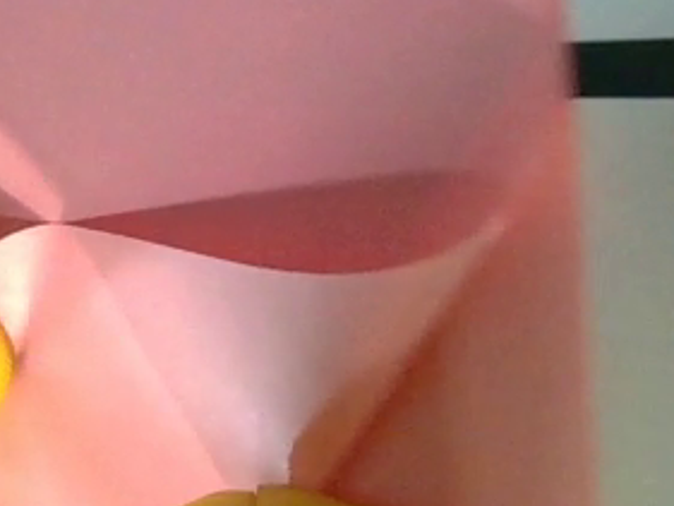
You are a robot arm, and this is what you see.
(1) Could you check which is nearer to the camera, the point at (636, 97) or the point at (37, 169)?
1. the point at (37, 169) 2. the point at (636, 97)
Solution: 2
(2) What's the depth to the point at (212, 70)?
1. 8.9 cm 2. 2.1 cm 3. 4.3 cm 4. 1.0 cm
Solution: 1
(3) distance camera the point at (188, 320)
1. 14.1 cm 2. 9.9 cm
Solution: 2
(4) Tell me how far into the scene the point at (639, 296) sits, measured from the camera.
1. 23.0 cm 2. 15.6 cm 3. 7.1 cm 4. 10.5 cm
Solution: 3
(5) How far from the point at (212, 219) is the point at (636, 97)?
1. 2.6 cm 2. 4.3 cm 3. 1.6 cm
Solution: 2
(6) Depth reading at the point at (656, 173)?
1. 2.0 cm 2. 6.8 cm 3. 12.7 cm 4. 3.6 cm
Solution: 2
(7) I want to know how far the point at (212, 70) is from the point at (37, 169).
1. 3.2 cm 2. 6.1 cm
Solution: 1
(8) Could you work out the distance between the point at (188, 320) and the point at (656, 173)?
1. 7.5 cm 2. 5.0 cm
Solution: 2
